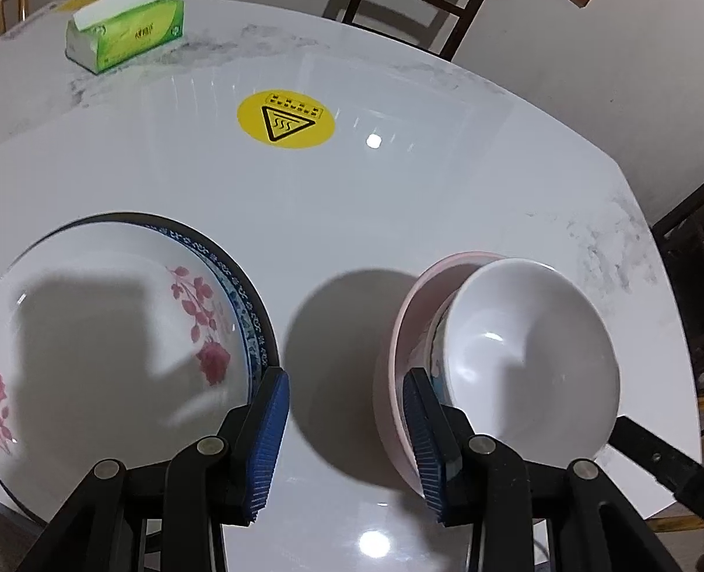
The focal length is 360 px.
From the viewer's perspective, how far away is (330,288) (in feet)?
0.817

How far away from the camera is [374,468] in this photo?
200 mm

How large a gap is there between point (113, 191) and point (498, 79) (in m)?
1.292

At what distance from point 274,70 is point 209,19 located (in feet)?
0.622

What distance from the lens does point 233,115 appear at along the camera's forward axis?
0.302 meters

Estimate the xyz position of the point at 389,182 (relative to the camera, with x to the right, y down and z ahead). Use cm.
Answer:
(3.5, -9.5, 32.1)

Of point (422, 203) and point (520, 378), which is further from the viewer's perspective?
point (422, 203)

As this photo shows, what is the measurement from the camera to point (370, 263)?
27.0 cm

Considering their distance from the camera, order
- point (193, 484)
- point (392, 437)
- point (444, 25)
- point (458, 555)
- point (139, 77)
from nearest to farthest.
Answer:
point (193, 484) → point (392, 437) → point (458, 555) → point (139, 77) → point (444, 25)

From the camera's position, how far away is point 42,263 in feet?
0.498

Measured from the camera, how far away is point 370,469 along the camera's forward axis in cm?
20.0

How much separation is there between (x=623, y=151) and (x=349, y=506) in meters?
1.828

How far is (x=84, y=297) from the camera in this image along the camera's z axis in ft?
0.564

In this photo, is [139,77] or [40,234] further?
[139,77]

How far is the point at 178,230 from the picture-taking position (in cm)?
19.6

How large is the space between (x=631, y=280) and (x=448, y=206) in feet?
1.104

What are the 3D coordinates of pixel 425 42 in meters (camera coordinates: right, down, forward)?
(0.248, -0.813, 0.981)

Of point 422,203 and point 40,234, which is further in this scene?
point 422,203

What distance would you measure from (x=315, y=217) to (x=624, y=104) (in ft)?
5.139

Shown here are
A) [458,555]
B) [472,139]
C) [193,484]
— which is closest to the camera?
[193,484]

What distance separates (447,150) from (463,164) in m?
0.026

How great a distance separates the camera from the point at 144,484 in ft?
0.213

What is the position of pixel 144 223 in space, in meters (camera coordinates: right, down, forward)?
(-0.122, -0.037, 0.184)
